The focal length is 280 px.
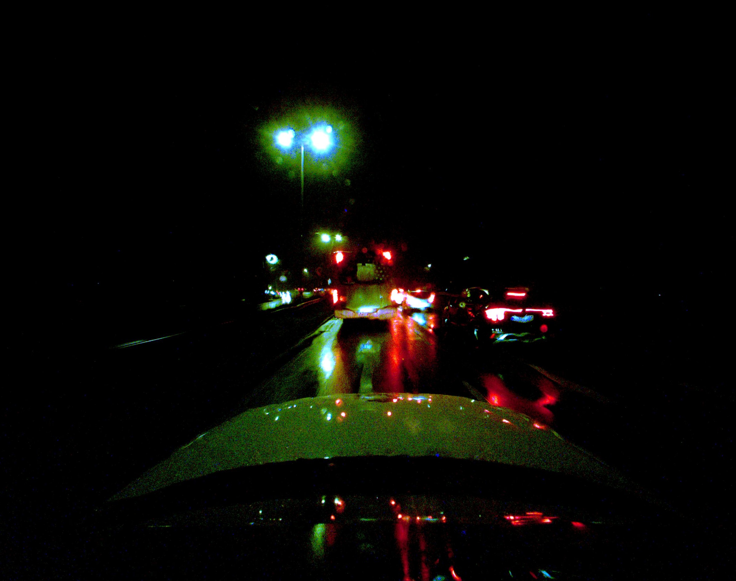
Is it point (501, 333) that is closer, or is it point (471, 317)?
point (501, 333)

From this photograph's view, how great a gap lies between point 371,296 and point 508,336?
575cm

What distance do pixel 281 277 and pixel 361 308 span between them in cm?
7295

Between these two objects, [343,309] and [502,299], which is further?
[343,309]

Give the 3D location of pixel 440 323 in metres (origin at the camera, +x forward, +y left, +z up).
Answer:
(11.88, -2.91, -1.47)

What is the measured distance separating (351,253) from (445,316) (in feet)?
14.2

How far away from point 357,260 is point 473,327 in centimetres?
543

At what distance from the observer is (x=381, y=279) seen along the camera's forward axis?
10.9 m

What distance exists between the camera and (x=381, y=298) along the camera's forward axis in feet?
35.7

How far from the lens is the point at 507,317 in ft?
19.9

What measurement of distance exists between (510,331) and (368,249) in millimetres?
6394

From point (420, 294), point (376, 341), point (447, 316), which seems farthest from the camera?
point (420, 294)

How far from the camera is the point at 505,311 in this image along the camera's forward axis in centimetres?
605

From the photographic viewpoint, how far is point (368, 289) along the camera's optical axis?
10.8 metres

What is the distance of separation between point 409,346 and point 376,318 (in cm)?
370

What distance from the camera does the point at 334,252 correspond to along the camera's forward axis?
10814 mm

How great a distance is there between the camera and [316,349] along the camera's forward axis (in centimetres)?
722

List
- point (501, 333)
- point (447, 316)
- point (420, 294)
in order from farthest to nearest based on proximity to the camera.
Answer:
point (420, 294) → point (447, 316) → point (501, 333)

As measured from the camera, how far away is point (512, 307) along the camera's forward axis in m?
6.07

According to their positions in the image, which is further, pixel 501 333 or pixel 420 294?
pixel 420 294

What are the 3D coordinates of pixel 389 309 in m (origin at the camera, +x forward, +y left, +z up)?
(10.87, -0.63, -0.83)

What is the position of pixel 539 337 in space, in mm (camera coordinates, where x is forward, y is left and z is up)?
(5926, -3575, -1029)

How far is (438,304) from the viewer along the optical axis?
1786 centimetres
